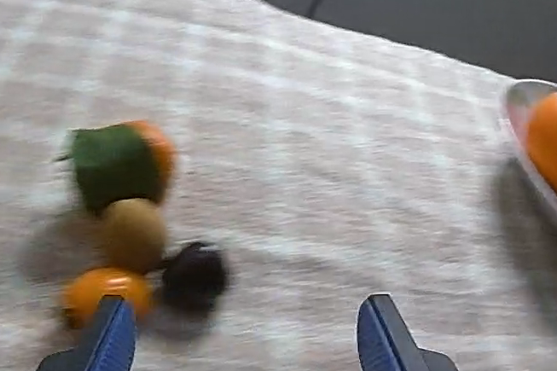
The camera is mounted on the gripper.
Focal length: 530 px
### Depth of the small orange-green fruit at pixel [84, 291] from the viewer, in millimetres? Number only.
156

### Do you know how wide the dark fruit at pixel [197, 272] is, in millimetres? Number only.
23

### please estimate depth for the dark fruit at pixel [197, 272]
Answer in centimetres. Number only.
17.7

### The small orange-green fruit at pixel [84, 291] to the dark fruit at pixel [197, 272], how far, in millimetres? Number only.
40

